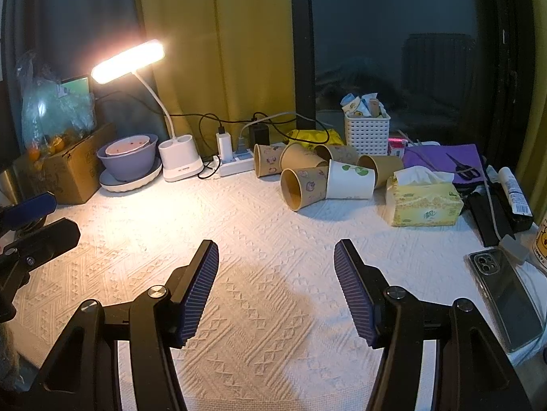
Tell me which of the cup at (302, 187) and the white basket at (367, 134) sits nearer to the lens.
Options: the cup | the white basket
the cup
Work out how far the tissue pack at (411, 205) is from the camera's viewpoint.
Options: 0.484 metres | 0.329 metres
0.329 metres
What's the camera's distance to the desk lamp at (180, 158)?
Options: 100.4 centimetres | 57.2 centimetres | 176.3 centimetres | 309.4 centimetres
57.2 centimetres
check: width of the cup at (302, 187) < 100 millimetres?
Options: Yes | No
Yes
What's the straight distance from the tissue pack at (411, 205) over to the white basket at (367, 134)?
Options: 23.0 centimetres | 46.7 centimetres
23.0 centimetres
